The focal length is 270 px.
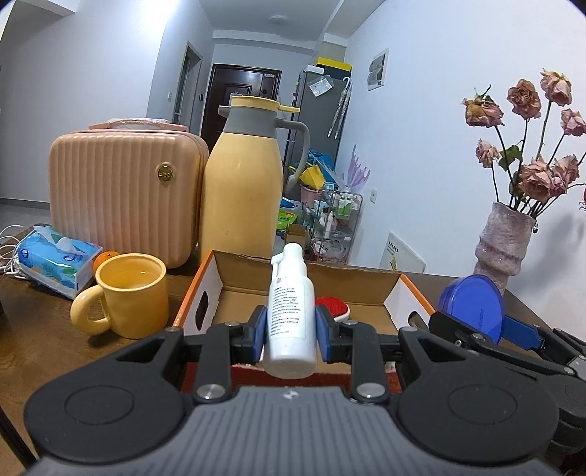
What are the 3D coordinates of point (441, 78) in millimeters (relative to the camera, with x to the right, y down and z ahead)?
(769, -856, 1067)

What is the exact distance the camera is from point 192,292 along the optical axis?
11.82 inches

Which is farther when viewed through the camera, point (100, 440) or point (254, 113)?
point (254, 113)

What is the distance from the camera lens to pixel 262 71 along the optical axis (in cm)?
386.0

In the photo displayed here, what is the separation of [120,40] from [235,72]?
2.378 m

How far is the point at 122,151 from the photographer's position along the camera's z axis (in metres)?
0.350

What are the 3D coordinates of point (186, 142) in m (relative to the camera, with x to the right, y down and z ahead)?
(-0.161, -0.155, 0.374)

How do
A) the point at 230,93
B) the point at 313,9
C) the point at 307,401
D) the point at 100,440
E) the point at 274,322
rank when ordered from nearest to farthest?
the point at 100,440 → the point at 307,401 → the point at 274,322 → the point at 313,9 → the point at 230,93

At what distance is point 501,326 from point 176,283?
44.6 cm

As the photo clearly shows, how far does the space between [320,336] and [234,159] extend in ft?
1.119

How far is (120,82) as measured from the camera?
192.1cm

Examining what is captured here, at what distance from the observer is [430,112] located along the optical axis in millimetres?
1198

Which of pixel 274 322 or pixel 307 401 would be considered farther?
pixel 274 322

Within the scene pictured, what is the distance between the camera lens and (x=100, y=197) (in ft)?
1.218

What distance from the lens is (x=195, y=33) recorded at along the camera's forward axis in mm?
2615

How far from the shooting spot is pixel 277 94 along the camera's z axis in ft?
13.184

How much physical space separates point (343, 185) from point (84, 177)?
2.378m

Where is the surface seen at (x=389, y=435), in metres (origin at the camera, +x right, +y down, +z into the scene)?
(0.020, 0.039, 0.043)

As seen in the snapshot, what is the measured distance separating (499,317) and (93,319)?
460 millimetres

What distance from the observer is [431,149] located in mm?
1203

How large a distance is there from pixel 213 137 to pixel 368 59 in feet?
9.512

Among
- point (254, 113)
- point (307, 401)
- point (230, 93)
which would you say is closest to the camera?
point (307, 401)

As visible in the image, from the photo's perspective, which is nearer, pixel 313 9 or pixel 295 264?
pixel 295 264
